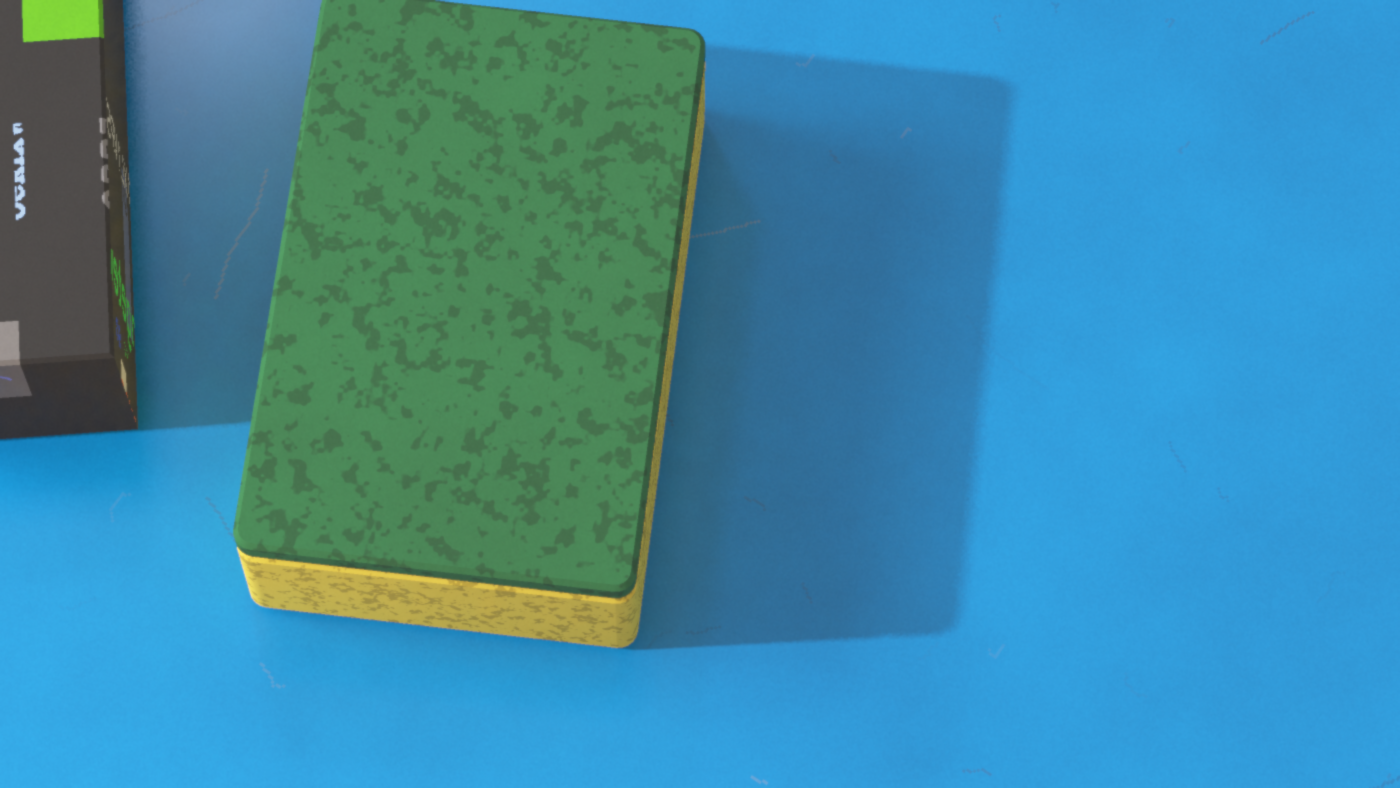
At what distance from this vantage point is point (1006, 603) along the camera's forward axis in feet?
2.740

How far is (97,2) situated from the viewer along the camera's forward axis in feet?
2.743

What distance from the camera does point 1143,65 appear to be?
2.873 ft

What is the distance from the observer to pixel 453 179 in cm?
82.6

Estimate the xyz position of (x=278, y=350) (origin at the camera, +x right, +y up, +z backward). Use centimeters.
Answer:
(-7.8, 0.8, -81.4)

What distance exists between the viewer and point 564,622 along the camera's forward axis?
32.23 inches

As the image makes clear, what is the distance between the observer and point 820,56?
2.874ft

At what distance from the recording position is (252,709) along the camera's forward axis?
827 mm

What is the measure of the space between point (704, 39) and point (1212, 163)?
104 mm

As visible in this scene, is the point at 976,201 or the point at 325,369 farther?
the point at 976,201

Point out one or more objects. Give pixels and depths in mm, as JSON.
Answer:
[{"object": "sponge", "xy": [474, 320], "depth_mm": 816}]

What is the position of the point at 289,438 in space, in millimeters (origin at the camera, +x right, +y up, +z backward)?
(-76, -8, -807)

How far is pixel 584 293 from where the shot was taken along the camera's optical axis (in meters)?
0.818

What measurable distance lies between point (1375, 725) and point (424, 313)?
195mm

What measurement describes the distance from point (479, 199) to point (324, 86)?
3.8 centimetres

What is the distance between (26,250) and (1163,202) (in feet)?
0.730
